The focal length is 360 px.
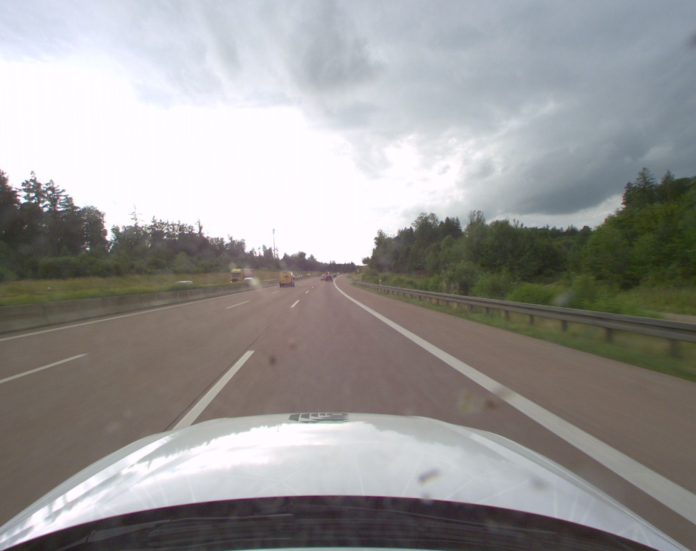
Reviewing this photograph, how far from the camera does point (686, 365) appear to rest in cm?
609

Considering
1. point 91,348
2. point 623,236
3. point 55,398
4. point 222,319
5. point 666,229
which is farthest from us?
point 623,236

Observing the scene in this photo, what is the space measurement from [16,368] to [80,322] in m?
8.32

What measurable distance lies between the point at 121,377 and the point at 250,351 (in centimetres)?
255

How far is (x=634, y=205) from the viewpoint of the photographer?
202 feet

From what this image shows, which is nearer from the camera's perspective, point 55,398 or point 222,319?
point 55,398

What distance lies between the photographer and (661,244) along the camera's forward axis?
3761 cm

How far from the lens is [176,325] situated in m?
11.6

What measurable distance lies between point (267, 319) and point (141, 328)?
4.27 meters

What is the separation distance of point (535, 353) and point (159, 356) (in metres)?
7.36

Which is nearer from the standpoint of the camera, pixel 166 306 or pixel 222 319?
pixel 222 319

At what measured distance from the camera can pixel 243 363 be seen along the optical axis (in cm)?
642

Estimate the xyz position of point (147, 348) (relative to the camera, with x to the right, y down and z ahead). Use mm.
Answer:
(-4520, 1604, 7688)

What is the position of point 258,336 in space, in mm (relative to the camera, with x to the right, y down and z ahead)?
(-2439, 1589, 9430)

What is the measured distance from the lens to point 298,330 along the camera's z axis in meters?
10.5

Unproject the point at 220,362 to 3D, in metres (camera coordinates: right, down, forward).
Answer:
(-2.35, 1.57, 6.41)

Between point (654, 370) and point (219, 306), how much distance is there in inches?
727

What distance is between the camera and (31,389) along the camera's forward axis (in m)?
4.75

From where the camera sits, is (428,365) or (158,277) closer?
(428,365)

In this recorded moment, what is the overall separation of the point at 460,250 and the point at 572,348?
74.5 m

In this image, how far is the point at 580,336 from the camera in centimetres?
848

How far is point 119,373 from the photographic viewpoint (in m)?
5.70

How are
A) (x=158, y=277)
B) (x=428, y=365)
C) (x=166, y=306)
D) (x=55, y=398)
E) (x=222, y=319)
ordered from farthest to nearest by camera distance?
(x=158, y=277), (x=166, y=306), (x=222, y=319), (x=428, y=365), (x=55, y=398)
